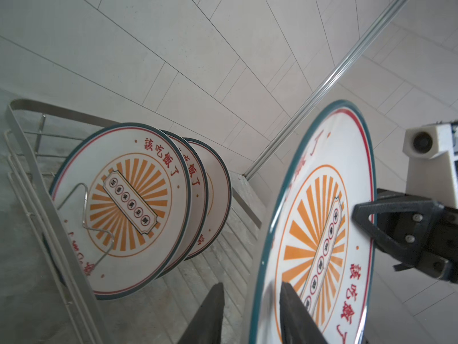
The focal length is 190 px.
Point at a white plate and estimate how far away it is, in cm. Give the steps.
Pixel: (128, 161)
Edges: (96, 132), (159, 272)
Apparent size = √((159 − 96)² + (272 − 132)²) = 154 px
True size ≈ 17.7 cm
Depth = focal length × true size ÷ apparent size = 190 × 17.7 ÷ 154 = 21.8 cm
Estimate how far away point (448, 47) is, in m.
0.647
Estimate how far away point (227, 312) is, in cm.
33.9
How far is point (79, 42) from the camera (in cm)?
36.6
